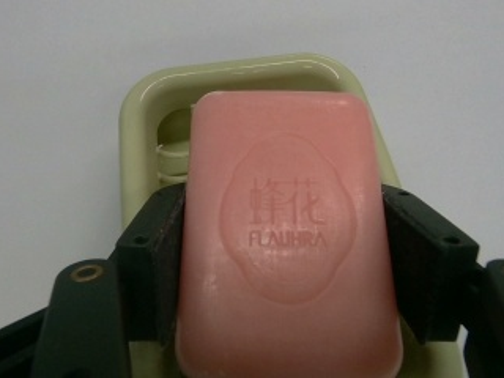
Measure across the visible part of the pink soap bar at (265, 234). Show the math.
Actual span ≈ 4.5 cm
Edge pixels: (185, 234), (385, 234)
Span in pixels = 385 - 185 = 200 px
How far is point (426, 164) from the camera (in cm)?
14.4
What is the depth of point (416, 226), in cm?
7.2
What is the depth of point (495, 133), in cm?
15.0
